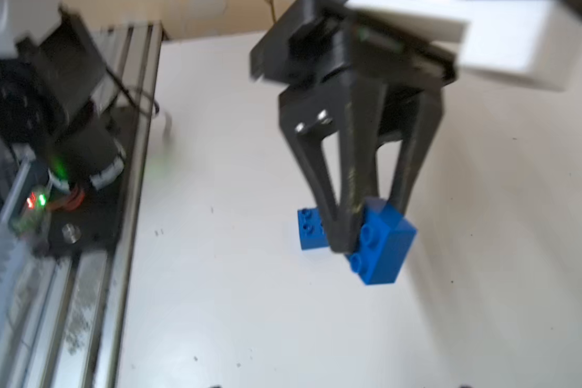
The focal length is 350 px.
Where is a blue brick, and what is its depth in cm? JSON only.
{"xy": [386, 233], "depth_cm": 16.2}
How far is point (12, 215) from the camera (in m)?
0.304
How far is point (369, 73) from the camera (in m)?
0.159
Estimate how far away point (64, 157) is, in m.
0.325
